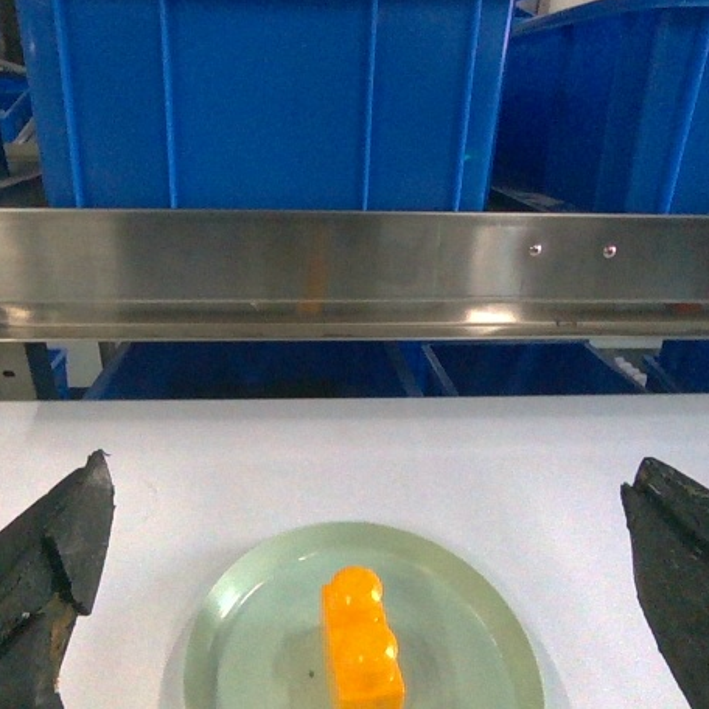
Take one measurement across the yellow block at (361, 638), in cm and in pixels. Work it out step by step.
Real size ≈ 3.4 cm
Opposite edges: (324, 645), (393, 634)
Apparent size = √((393 - 324)² + (645 - 634)²) = 70 px
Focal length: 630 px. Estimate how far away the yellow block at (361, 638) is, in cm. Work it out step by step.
Distance from the camera = focal length · real size / apparent size = 630 · 3.4 / 70 = 30.6 cm
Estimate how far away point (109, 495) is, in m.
0.102
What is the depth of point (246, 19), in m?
0.393
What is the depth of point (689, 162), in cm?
45.5
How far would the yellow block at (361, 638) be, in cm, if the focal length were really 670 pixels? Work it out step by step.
Distance from the camera = focal length · real size / apparent size = 670 · 3.4 / 70 = 32.5 cm
